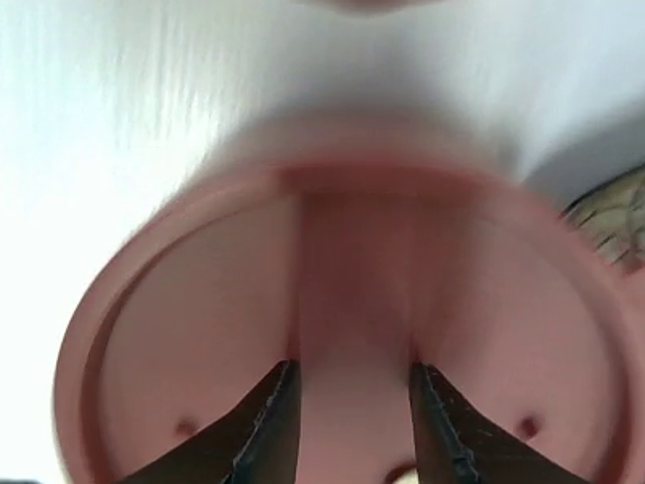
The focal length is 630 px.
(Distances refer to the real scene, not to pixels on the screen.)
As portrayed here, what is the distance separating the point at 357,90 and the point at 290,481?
13.1 cm

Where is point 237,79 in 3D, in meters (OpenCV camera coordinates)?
(-0.027, -0.052, 0.212)

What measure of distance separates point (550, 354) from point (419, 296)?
0.035 m

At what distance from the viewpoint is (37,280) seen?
0.784 ft

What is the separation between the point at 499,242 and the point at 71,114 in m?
0.154

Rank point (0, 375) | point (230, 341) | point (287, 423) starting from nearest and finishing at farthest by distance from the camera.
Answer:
point (287, 423), point (230, 341), point (0, 375)

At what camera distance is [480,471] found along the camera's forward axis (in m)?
0.080

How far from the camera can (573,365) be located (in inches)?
5.60

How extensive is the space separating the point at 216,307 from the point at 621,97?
0.513ft

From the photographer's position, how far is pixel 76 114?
21.8 centimetres

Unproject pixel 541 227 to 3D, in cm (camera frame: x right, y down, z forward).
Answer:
(4.4, -0.3, 12.5)

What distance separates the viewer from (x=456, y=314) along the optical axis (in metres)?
0.140

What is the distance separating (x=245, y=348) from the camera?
0.144 meters

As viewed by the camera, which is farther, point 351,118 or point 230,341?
point 351,118

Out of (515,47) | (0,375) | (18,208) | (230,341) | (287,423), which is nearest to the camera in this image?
(287,423)

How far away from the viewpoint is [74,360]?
136 millimetres

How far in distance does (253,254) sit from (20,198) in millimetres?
132

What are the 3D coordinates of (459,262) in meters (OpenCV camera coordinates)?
(0.030, 0.005, 0.135)

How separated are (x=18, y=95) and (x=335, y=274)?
140 millimetres

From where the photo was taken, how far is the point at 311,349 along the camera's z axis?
5.68 inches

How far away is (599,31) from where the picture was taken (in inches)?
7.99

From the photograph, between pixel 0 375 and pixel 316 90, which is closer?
pixel 316 90
